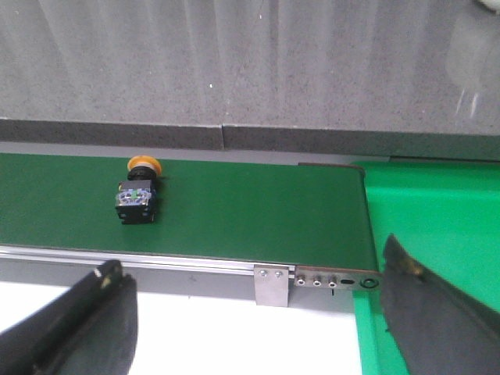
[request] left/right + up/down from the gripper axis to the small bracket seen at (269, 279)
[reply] 0.017 m right, then 0.153 m down.
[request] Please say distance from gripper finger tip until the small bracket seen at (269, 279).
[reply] Approx. 0.267 m.
